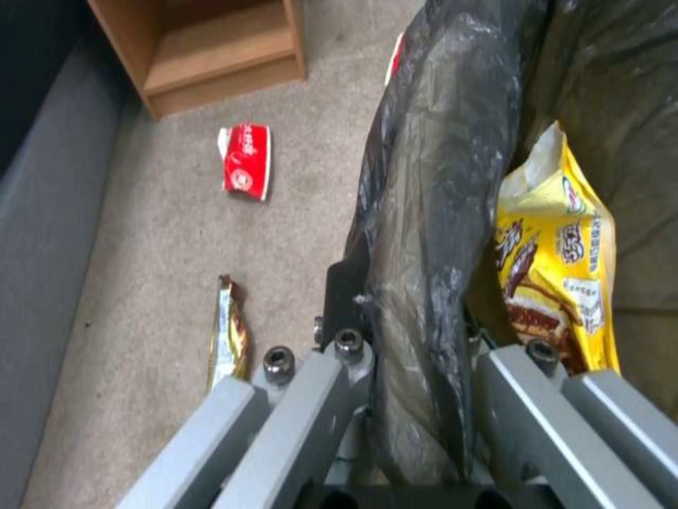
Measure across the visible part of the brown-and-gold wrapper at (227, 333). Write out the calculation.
Physical size ≈ 5.7 cm
Edge pixels: (214, 333), (249, 335)
Size in pixels = sqrt((249 - 214)^2 + (335 - 333)^2) = 35 px
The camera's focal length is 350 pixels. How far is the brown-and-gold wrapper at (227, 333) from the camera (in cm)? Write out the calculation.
Depth = focal length * physical size / size in pixels = 350 * 5.7 / 35 = 57.0 cm
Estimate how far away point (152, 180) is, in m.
0.80
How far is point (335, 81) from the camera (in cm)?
85.2
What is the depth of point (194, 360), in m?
0.58
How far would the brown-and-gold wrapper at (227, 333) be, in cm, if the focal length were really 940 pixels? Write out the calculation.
Depth = focal length * physical size / size in pixels = 940 * 5.7 / 35 = 153.1 cm
